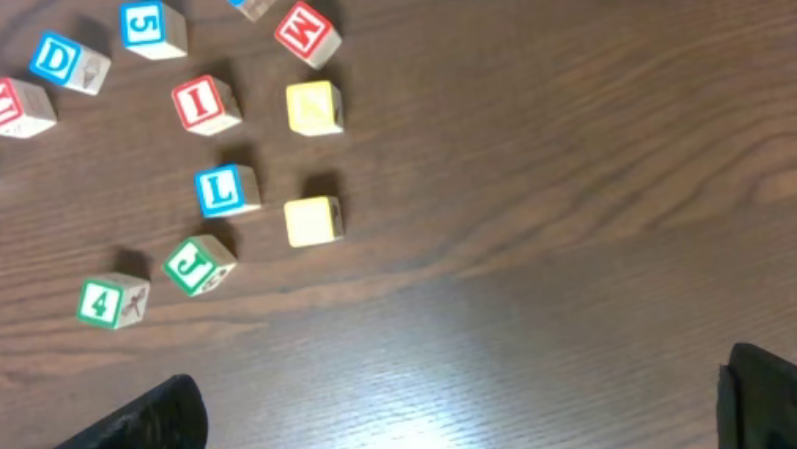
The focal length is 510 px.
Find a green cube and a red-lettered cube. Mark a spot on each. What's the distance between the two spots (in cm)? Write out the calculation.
Green cube: pixel (202, 262), depth ≈ 35.0 cm
Red-lettered cube: pixel (13, 106), depth ≈ 35.3 cm
Offset across the image ≈ 17.3 cm
Depth offset = 35.3 − 35.0 = 0.3 cm
Total distance = √(offset across the image² + depth offset²) = √(17.3² + 0.3²) = 17.3 cm
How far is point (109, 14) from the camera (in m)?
0.381
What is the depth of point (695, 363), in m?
0.369
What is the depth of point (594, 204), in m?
0.369
